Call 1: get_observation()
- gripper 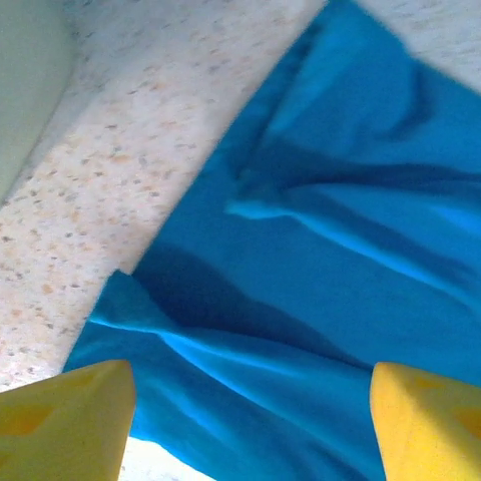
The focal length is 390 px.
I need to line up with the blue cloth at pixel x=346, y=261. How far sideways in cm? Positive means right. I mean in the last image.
4.7
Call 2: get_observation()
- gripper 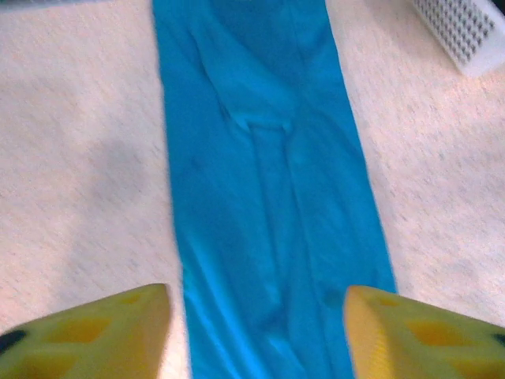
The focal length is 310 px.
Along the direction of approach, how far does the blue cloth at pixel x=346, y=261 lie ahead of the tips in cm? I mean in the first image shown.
10.2
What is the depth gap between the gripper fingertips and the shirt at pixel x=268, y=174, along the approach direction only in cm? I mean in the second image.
27.4
